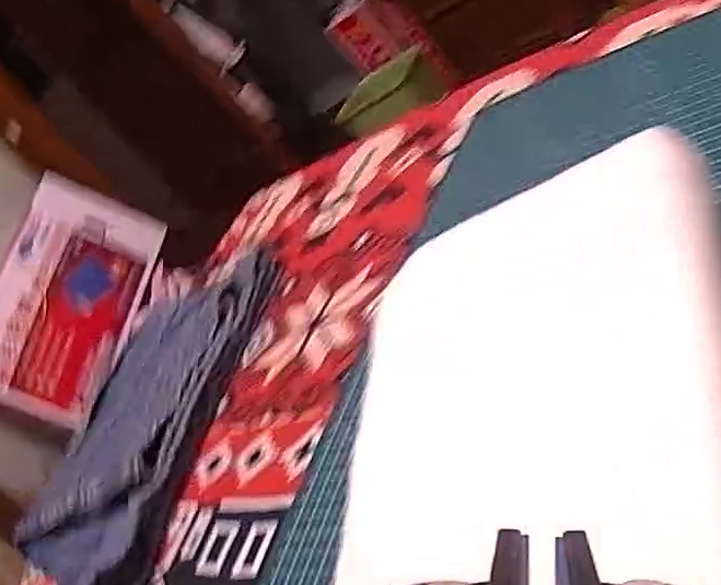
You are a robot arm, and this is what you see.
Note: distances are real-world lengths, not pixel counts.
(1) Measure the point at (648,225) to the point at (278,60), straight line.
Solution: 2470mm.
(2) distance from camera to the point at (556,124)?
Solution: 514mm.
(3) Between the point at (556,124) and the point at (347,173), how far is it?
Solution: 258mm.
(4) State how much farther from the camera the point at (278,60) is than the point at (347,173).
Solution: 1881mm.
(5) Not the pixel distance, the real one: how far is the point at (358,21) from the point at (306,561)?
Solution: 2054mm.
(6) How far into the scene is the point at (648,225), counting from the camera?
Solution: 289mm.
